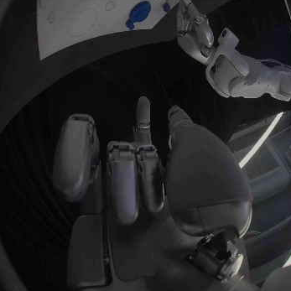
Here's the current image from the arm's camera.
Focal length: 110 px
(1) The spot at pixel (x=131, y=12) vs the spot at pixel (x=173, y=5): is the first one farther from the camera? True or false?
Solution: false
(2) Next: depth of the spot at pixel (x=151, y=30) minus depth of the spot at pixel (x=89, y=40). (in inches) Leave out the unit.
Solution: 5.6
(3) How far does the spot at pixel (x=156, y=5) lie from the point of view of this shot? (in inches) Leave out the unit.
Solution: 8.5
(4) How far would I have to move to get from the spot at pixel (x=156, y=5) to the spot at pixel (x=140, y=9) in a straight line? (in inches) Leave out the unit.
Solution: 2.8
(5) The spot at pixel (x=173, y=25) to the spot at pixel (x=151, y=30), how far? (in inches) Leave out the unit.
Solution: 6.1
(6) Where along the depth axis is the spot at pixel (x=140, y=9), counting from the camera? (in inches) Leave out the unit.
Solution: 7.6
(7) From the spot at pixel (x=131, y=12), how far is the spot at pixel (x=89, y=40)? (in inches) Leave out the unit.
Solution: 4.7
